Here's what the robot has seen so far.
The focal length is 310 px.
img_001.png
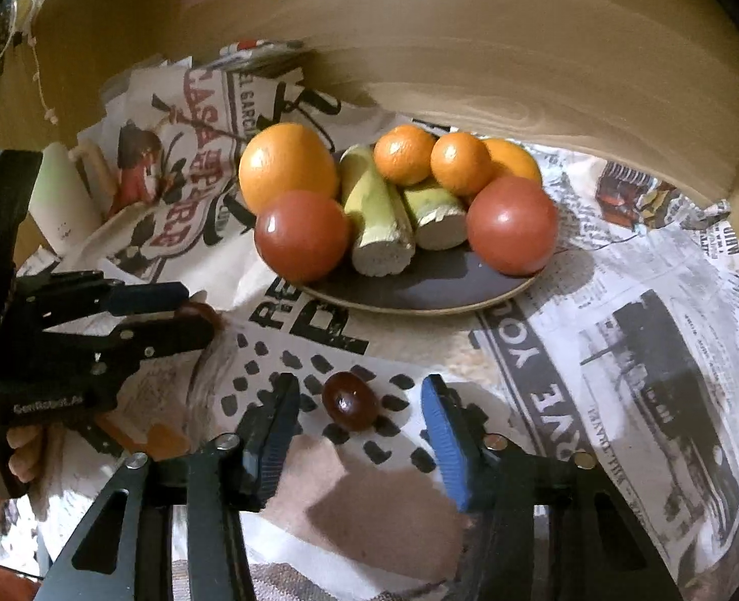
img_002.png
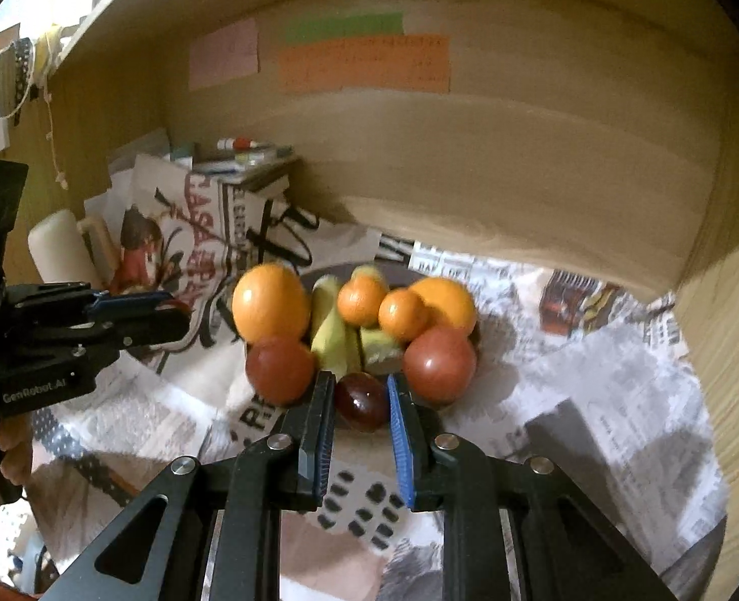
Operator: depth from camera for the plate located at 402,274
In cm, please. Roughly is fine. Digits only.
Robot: 32
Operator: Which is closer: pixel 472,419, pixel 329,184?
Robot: pixel 472,419
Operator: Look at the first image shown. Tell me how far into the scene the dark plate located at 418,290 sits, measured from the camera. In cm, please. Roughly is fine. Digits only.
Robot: 15
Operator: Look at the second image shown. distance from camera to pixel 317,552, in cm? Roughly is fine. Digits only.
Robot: 13
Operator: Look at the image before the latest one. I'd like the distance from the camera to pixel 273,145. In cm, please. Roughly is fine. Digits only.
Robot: 15
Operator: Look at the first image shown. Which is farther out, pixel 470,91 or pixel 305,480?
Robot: pixel 470,91
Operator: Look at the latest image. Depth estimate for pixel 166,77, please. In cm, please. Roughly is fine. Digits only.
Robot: 34
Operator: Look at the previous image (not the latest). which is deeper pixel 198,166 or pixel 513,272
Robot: pixel 198,166
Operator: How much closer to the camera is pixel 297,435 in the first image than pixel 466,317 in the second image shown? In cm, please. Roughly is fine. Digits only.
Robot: 11
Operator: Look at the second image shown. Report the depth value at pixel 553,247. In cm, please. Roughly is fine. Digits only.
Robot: 30
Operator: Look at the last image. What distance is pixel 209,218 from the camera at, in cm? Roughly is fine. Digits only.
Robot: 31
